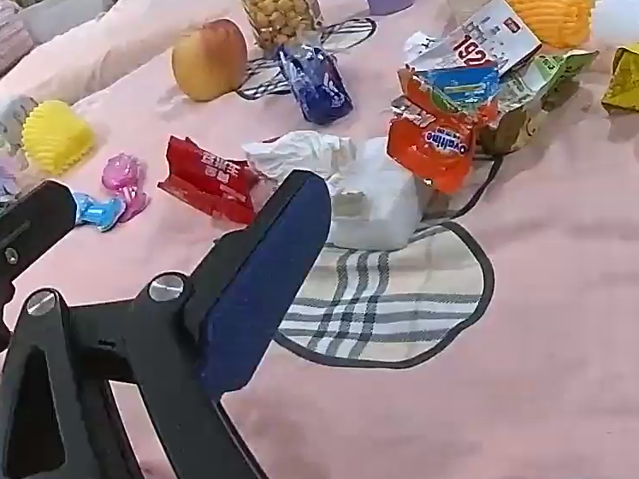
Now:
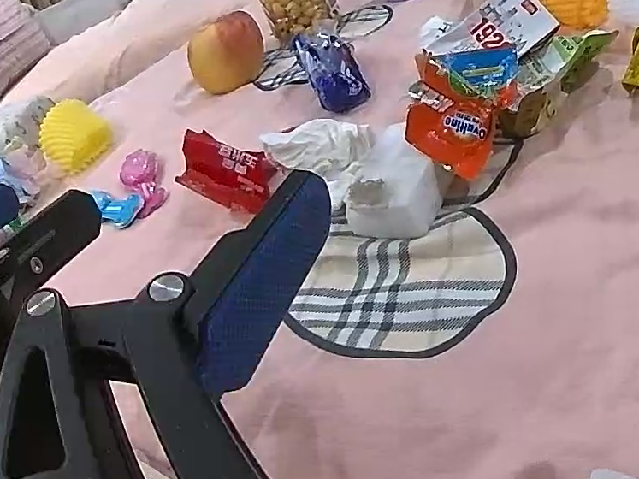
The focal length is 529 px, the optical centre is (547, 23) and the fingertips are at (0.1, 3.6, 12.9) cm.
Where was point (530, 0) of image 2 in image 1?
[513, 18]
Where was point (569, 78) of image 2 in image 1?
[549, 97]
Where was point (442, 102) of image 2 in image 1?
[424, 117]
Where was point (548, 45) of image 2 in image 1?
[530, 64]
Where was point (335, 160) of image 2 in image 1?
[317, 171]
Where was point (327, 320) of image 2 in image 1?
[306, 329]
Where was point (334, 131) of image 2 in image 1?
[315, 142]
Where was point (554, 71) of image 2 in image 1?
[535, 89]
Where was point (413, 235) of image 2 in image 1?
[392, 248]
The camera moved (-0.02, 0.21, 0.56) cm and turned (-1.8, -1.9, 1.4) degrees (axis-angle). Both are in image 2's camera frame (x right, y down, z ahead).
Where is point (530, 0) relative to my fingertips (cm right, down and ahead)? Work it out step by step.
Same point in image 1: (513, 18)
Lens distortion: small
Corrected for the turn = (513, 18) rotated by (1.8, 1.9, -1.4) degrees = (530, 2)
Disparity in y = 2 - 0 = 2 px, too small to triangulate
Estimated depth ≈ 36.2 cm
Right of the camera = (x - centre x) · depth / focal length = (530 - 547) · 36.2 / 529 = -1.2 cm
Down from the camera = (y - centre y) · depth / focal length = (0 - 23) · 36.2 / 529 = -1.6 cm
Offset = (right, down, depth) - fingertips = (-1.2, -1.6, 36.2) - (0.1, 3.6, 12.9) = (-1.3, -5.2, 23.3) cm
Between the fingers? no
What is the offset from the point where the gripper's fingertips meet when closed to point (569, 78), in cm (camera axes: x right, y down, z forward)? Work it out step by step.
Same point in image 1: (549, 97)
Lens distortion: small
Corrected for the turn = (549, 97) rotated by (1.8, 1.9, -1.4) degrees = (568, 80)
Disparity in y = 80 - 78 = 2 px, too small to triangulate
Estimated depth ≈ 39.0 cm
Right of the camera = (x - centre x) · depth / focal length = (569 - 547) · 39.0 / 529 = 1.6 cm
Down from the camera = (y - centre y) · depth / focal length = (78 - 23) · 39.0 / 529 = 4.1 cm
Offset = (right, down, depth) - fingertips = (1.6, 4.1, 39.0) - (0.1, 3.6, 12.9) = (1.5, 0.5, 26.1) cm
Between the fingers? no
